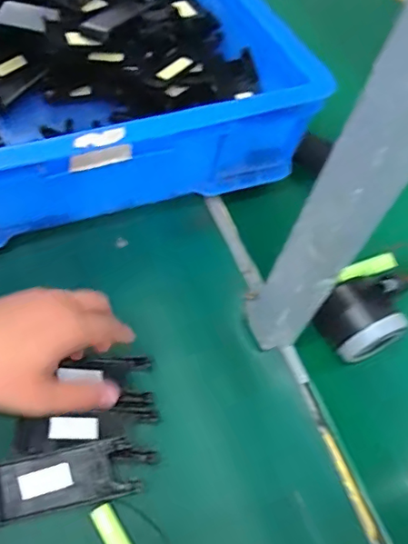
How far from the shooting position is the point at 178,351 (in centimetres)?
47.1

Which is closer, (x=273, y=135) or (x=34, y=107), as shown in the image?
(x=273, y=135)

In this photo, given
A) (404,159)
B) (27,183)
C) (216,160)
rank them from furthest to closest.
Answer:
(216,160) > (27,183) > (404,159)

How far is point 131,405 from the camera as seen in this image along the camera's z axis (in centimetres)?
40.5

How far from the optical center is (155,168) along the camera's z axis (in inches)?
18.58

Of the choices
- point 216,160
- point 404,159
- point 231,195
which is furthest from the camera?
point 231,195

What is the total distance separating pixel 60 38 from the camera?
0.53 meters

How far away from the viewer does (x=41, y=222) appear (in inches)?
18.91

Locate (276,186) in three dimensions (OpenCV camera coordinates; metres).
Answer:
(0.071, -0.090, 0.560)

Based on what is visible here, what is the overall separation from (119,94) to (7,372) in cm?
36.7

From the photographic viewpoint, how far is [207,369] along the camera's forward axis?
0.47 metres

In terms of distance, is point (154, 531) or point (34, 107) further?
point (34, 107)

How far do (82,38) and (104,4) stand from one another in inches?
3.04

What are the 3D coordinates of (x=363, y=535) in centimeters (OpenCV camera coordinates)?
(10.8, 18.6, 41.0)

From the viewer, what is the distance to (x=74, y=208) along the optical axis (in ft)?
1.59

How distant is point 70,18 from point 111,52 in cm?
6.1

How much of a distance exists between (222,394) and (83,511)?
150 mm

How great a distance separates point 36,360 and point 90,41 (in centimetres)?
37.8

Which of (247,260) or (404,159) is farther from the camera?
(247,260)

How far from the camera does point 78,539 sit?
0.36m

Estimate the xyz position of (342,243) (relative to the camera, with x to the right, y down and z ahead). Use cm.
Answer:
(8.0, -1.8, 33.2)

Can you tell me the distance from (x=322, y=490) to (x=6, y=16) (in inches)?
21.95

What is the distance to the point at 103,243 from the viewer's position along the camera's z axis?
1.630ft
